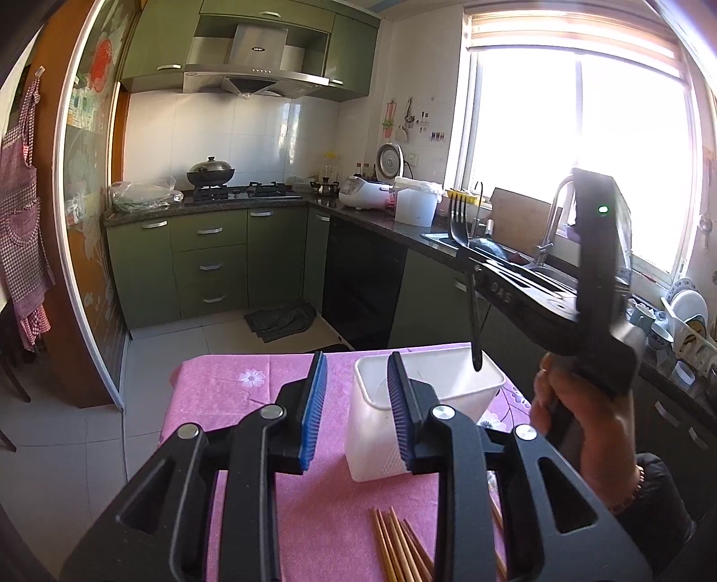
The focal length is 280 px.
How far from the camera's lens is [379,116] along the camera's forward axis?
173.9 centimetres

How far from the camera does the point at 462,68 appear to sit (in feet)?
3.786

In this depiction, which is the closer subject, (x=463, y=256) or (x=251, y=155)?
(x=463, y=256)

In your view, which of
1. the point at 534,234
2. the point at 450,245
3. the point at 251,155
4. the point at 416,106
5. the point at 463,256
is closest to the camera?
the point at 463,256

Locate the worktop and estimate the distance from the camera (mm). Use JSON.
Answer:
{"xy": [233, 394], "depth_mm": 364}

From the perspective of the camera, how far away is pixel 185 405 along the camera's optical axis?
0.321m

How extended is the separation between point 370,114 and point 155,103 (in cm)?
159.8

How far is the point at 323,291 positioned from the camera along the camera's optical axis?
171.5 centimetres

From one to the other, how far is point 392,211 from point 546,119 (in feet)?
3.466

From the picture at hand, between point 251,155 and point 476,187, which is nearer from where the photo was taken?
point 476,187

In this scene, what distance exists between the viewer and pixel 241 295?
66.48 inches

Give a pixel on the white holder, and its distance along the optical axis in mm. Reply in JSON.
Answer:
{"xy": [369, 436], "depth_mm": 217}

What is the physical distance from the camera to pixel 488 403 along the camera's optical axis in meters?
0.238

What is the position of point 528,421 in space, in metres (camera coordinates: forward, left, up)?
(0.358, -0.288, -0.215)

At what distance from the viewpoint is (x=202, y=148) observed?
5.053 ft

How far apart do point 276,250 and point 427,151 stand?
44.77 inches

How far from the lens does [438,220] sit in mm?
1439

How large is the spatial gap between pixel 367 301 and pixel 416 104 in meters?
1.332

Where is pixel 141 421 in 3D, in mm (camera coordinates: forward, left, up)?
(881, 991, -590)
